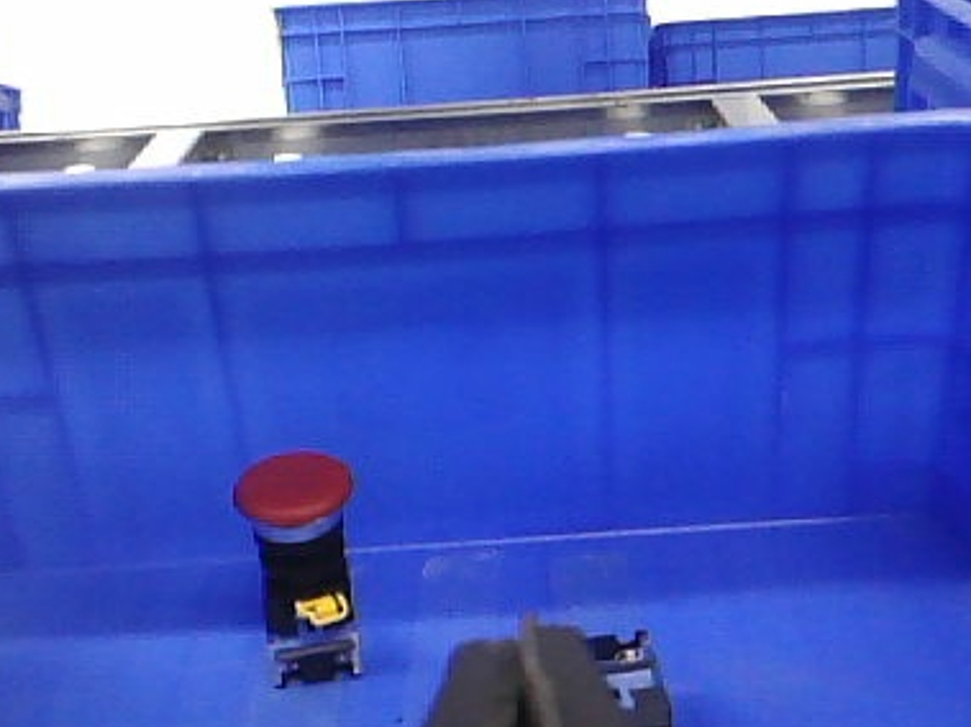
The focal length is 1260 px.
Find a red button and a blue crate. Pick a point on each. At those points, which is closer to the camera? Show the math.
Red button: at (290, 490), depth ≈ 40.6 cm
Blue crate: at (570, 42), depth ≈ 144.3 cm
Comparison: 40.6 < 144.3
Closer: red button
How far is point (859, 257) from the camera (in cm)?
44.7
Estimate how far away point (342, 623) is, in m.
0.421
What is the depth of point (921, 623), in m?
0.438
